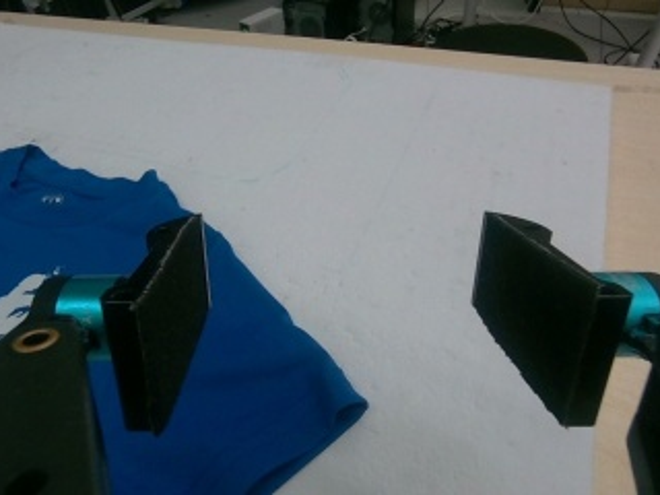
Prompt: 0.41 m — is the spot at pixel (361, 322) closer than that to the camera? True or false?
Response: true

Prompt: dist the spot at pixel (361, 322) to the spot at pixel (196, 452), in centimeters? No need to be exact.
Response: 9 cm or so.

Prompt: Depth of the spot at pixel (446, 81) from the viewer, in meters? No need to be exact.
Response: Close to 0.38 m.

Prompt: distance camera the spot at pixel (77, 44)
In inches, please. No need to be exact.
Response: It's 20 in away.

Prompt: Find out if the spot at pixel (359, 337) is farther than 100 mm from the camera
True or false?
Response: true

